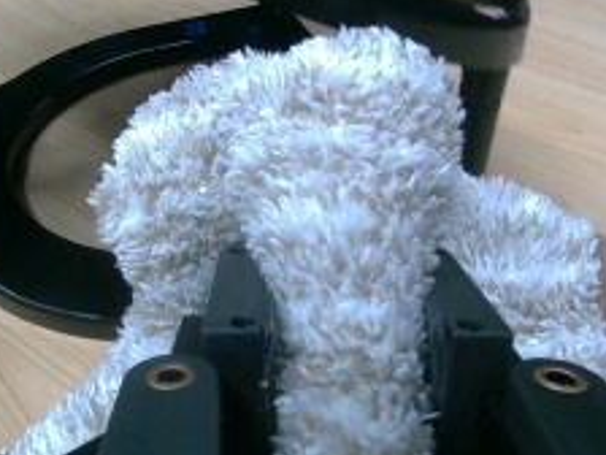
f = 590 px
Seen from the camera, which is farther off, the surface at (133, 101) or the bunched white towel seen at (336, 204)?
surface at (133, 101)
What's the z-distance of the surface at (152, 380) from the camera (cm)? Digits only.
7.0
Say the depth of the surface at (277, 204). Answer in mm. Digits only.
94
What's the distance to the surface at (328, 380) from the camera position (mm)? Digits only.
83
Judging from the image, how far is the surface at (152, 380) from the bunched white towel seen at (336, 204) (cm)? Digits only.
3.9
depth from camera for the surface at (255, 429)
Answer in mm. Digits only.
80
